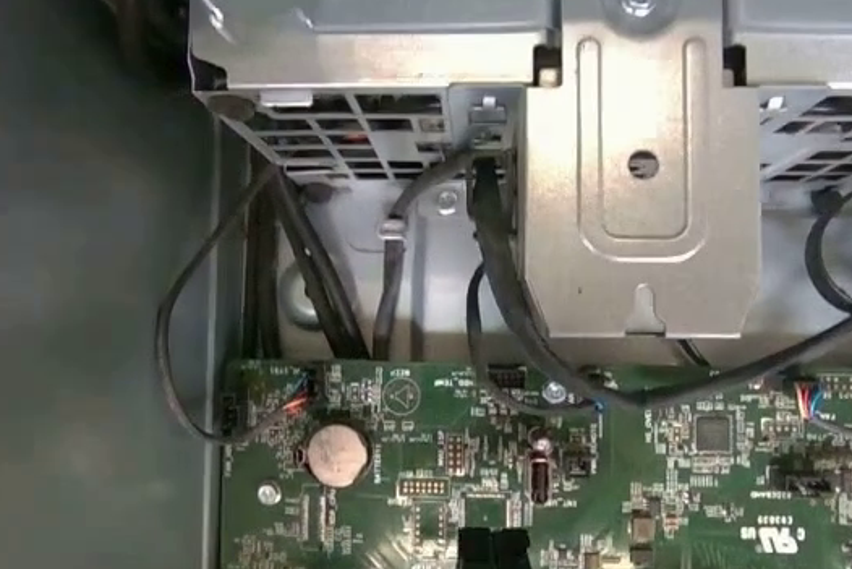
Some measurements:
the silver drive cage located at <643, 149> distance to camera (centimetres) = 13.3
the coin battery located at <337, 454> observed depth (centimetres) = 20.8
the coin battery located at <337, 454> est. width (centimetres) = 2.0
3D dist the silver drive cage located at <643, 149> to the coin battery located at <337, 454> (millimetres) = 134
